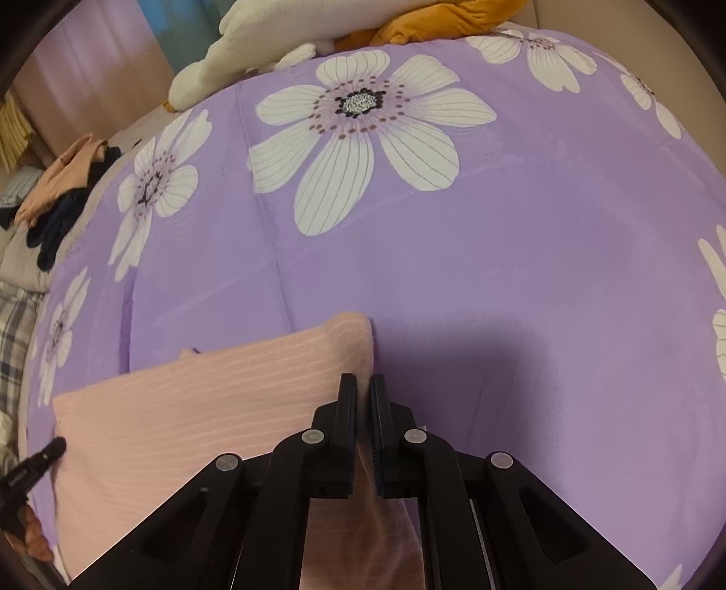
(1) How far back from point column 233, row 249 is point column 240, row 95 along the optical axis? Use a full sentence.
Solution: The distance from the camera to point column 240, row 95 exceeds that to point column 233, row 249 by 6.1 cm.
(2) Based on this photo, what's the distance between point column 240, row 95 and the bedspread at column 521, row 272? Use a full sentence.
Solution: The direct distance between point column 240, row 95 and the bedspread at column 521, row 272 works out to 36.2 cm.
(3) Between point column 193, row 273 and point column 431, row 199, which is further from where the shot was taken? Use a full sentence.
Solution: Between point column 431, row 199 and point column 193, row 273, the one lying at greater depth is point column 193, row 273.
